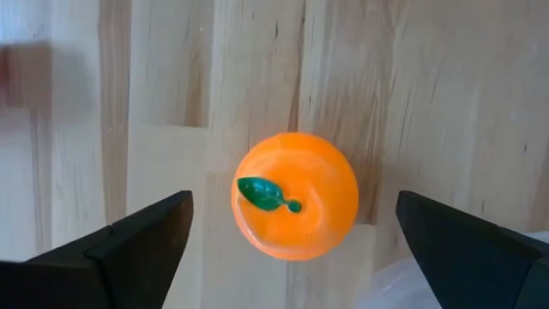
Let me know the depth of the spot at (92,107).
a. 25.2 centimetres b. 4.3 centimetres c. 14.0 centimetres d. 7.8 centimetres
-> c.
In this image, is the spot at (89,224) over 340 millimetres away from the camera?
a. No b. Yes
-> a.
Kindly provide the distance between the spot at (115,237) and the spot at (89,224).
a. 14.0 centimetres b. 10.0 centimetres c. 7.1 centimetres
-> b.
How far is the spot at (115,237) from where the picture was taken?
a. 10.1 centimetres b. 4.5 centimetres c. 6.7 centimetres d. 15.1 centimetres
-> c.
